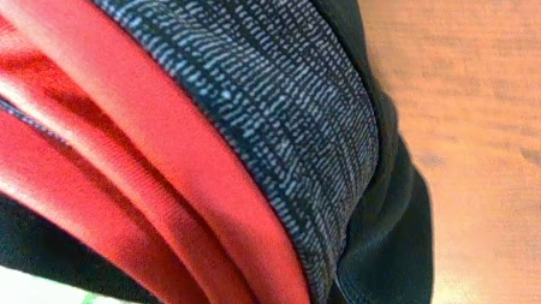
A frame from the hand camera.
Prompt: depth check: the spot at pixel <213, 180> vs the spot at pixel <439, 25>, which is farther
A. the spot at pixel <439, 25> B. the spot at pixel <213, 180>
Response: A

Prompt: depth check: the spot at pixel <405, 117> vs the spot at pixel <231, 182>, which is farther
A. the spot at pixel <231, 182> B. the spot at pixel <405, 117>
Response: B

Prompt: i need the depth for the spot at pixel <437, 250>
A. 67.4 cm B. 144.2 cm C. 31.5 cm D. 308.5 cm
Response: C

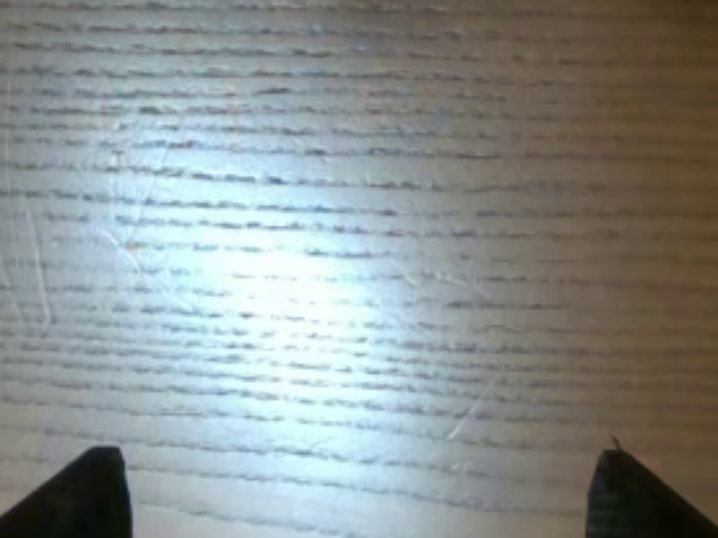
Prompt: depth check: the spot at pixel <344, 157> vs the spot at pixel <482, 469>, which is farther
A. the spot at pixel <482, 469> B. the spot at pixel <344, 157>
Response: A

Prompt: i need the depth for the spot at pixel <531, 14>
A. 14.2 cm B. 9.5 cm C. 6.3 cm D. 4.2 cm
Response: A

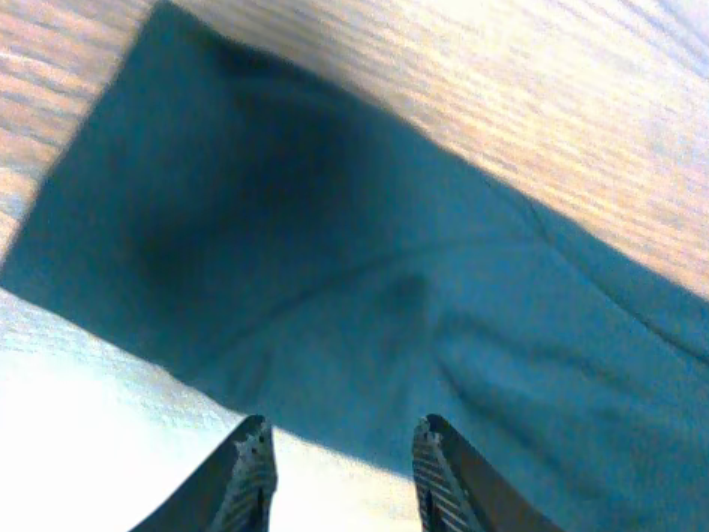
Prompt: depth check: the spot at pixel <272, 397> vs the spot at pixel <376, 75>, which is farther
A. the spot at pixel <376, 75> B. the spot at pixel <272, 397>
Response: A

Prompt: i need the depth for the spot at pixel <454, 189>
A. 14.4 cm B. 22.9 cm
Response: B

